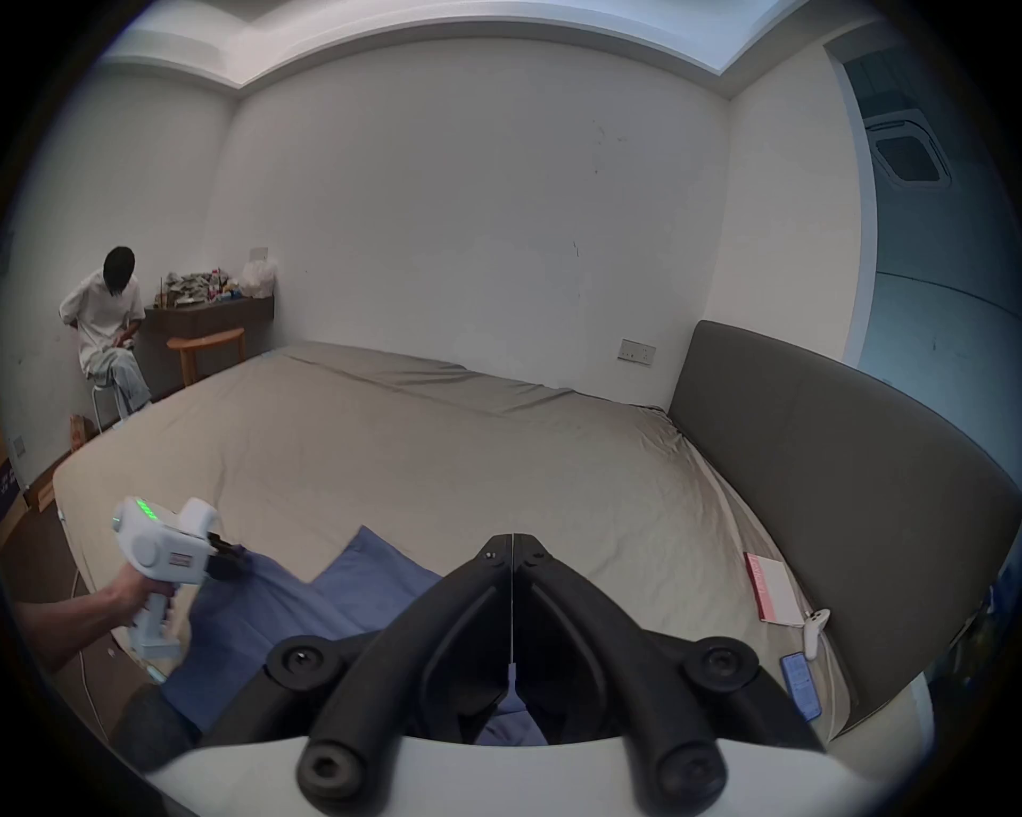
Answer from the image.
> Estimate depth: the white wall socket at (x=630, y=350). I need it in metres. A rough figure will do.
1.34
